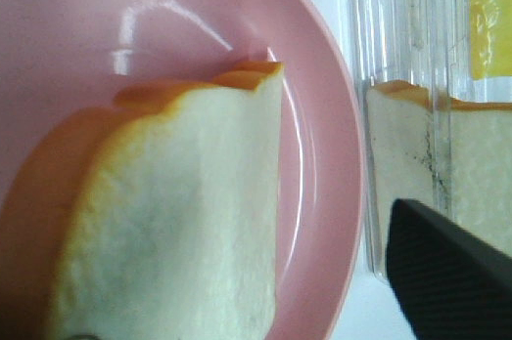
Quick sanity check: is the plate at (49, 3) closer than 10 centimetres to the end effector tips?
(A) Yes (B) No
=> A
